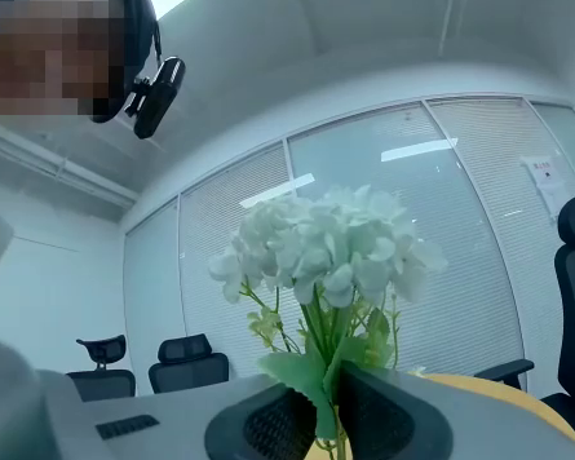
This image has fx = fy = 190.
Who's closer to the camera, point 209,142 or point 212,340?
point 212,340
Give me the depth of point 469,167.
about 0.90 m
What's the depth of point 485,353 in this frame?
about 0.55 m
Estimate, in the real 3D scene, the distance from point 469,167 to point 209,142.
about 2.17 m
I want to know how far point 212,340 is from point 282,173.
about 1.25 m
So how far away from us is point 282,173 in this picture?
about 1.40 m
